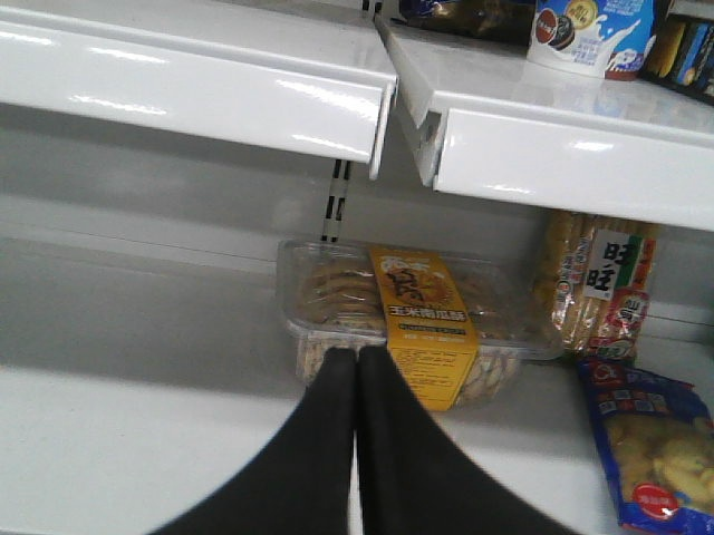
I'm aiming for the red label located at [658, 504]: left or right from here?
right
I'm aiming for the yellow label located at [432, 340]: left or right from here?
right
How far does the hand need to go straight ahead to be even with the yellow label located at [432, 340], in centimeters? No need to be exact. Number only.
27
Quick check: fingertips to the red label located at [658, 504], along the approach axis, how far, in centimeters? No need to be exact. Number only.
20
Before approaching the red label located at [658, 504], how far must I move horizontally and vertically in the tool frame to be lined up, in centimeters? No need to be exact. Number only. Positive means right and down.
[22, 24]
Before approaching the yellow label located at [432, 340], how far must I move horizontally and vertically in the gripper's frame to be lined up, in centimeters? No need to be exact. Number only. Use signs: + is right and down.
[6, 15]
